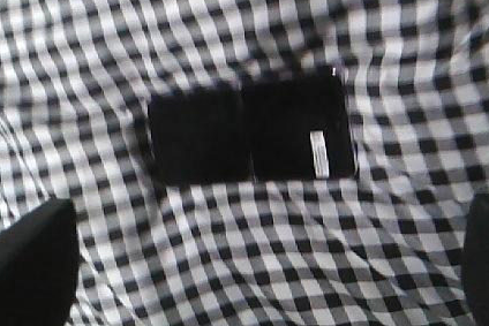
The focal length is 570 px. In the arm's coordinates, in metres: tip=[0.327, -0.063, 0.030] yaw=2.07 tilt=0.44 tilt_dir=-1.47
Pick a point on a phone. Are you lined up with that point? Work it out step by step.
Phone: pixel (251, 135)
Going straight down, the gripper lands at: (432, 72)
Offset right in the image ~ -0.126 m
Offset up in the image ~ -0.059 m
Image right, in the arm's axes = (cos(yaw), sin(yaw)) = (cos(2.07), sin(2.07)) = (-0.479, 0.878)
Image up, in the arm's axes = (-sin(yaw), cos(yaw)) = (-0.878, -0.479)
Move = offset right * image right + offset up * image up = -0.126 * (-0.479, 0.878) + (-0.059) * (-0.878, -0.479) = (0.112, -0.082) m
Target = tip + move = (0.327, -0.063) + (0.112, -0.082) = (0.439, -0.145) m
Length of the move = sqrt(0.112**2 + (-0.082)**2) = 0.139 m
Lined up (within 0.02 m)? 0.139 >= 0.02, so no
